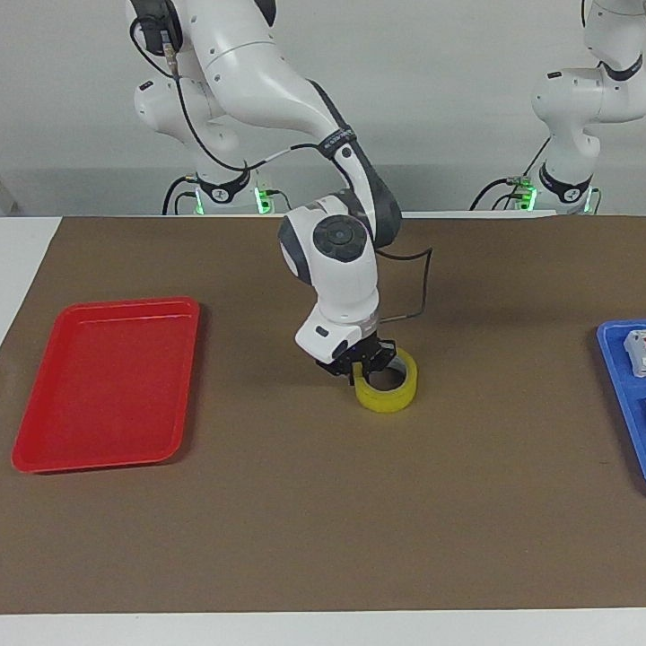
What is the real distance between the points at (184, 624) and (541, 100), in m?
1.119
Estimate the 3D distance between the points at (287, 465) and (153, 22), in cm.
68.0
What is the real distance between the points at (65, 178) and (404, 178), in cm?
115.8
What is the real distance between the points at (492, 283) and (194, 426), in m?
0.632
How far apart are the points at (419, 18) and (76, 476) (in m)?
1.369
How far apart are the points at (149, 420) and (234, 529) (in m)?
0.251
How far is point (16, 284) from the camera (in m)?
1.109
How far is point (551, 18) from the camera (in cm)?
151.7
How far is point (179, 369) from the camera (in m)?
0.983
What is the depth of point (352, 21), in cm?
150.1
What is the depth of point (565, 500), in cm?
87.8
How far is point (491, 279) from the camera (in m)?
1.146
